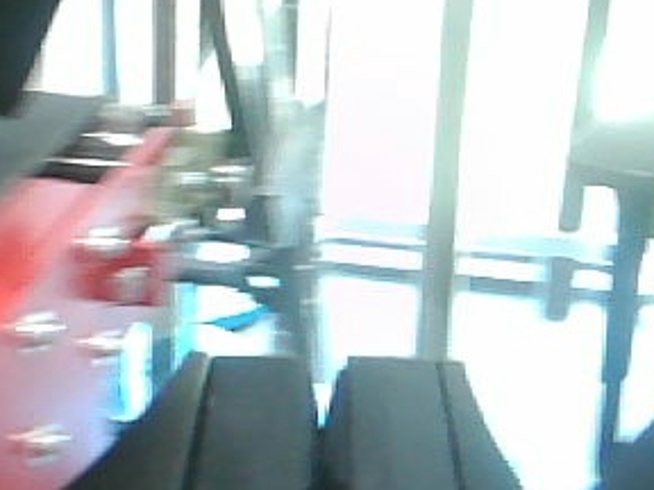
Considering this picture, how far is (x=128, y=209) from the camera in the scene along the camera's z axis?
528 millimetres

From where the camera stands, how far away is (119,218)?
51.4cm

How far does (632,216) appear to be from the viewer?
0.858 meters

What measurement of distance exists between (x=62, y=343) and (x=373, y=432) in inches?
14.85

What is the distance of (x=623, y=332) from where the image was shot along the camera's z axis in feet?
2.977

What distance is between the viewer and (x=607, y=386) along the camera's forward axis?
94.7cm

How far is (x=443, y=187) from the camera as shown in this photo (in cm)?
132.2

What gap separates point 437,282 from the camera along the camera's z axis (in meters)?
1.383

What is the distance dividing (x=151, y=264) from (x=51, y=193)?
0.247 feet

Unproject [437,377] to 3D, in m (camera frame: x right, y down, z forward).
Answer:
(0.010, 0.012, 0.106)

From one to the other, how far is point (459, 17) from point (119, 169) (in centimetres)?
79.1

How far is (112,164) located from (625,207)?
0.464m

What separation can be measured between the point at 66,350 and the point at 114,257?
56 mm

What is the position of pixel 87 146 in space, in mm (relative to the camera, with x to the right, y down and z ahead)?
(-120, -50, 556)

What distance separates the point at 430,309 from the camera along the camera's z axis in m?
1.408

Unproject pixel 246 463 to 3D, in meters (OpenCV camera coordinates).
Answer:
(-0.007, 0.018, 0.092)

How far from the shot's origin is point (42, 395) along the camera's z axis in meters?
0.440
